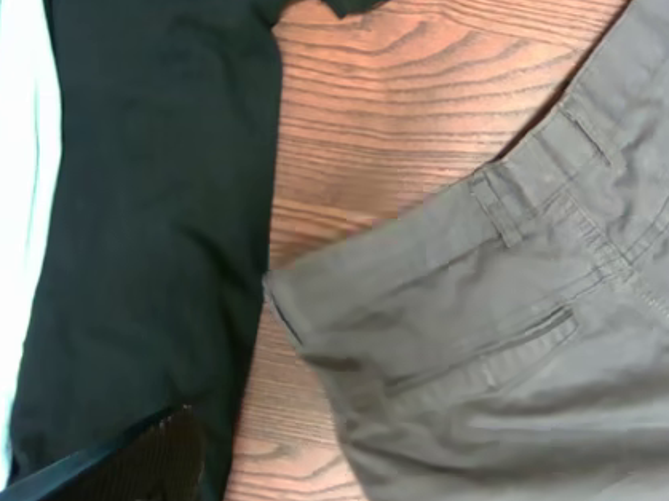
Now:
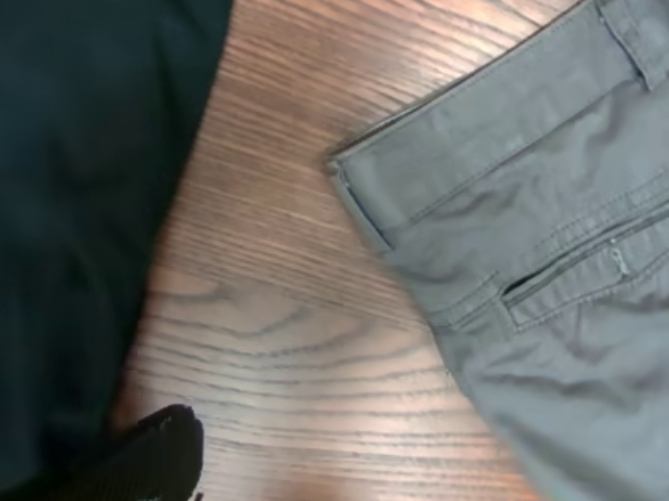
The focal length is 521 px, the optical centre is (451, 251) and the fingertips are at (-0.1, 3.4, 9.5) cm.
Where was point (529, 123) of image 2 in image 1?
[416, 266]
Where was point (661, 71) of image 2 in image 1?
[518, 234]
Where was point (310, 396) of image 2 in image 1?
out of view
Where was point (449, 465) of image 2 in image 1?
out of view
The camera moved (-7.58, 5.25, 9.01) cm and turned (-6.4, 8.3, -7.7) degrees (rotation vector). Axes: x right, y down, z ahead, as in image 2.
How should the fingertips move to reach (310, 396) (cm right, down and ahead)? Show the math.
Same point in image 1: out of view, so can't triangulate
Depth by eye ≈ 26.3 cm
Right of the camera = (x − centre x) × depth ÷ focal length = (310 − 451) × 26.3 ÷ 521 = -7.1 cm
Down from the camera = (y − centre y) × depth ÷ focal length = (396 − 251) × 26.3 ÷ 521 = 7.3 cm
From the fingertips = (right, down, depth) − fingertips = (-7.1, 7.3, 26.3) − (-0.1, 3.4, 9.5) = (-7.0, 3.9, 16.8) cm
Would closing now pinch that exact spot? no
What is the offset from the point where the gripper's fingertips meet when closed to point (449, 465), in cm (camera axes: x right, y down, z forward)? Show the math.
Same point in image 1: out of view, so can't triangulate
Depth by eye ≈ 28.5 cm
Right of the camera = (x − centre x) × depth ÷ focal length = (449 − 451) × 28.5 ÷ 521 = -0.1 cm
Down from the camera = (y − centre y) × depth ÷ focal length = (465 − 251) × 28.5 ÷ 521 = 11.7 cm
From the fingertips = (right, down, depth) − fingertips = (-0.1, 11.7, 28.5) − (-0.1, 3.4, 9.5) = (0.0, 8.3, 19.0) cm
Would closing now pinch that exact spot? no
